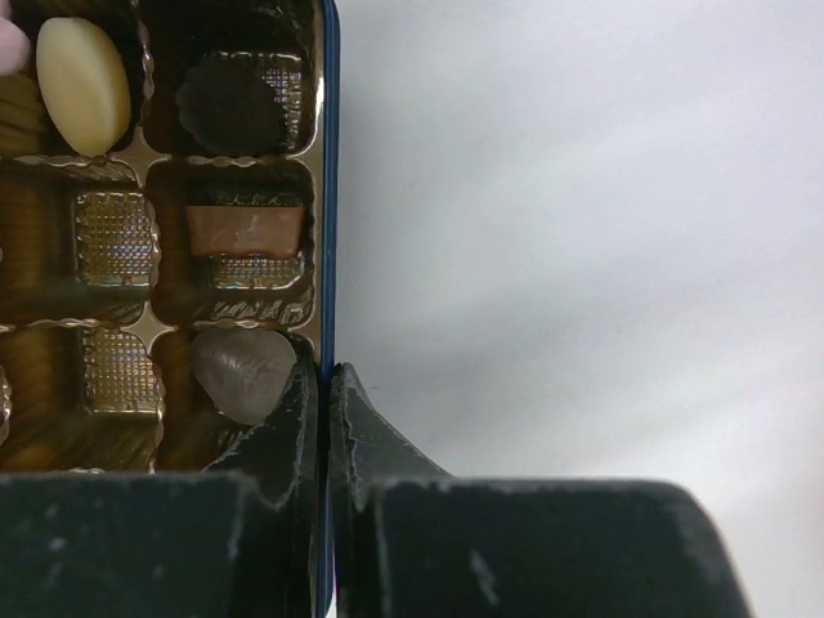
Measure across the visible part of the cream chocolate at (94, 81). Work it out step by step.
True size ~ 2.5 cm
Edges: (41, 94), (124, 75)
Size in pixels = sqrt((124 - 41)**2 + (94 - 75)**2) = 85 px
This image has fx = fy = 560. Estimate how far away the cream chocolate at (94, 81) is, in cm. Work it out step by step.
Distance = focal length * true size / size in pixels = 560 * 2.5 / 85 = 16.5 cm
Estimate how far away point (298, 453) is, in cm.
8.5
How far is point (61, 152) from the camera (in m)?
0.18
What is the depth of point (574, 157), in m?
0.20
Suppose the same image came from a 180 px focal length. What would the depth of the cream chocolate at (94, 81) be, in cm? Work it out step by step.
Distance = focal length * true size / size in pixels = 180 * 2.5 / 85 = 5.3 cm
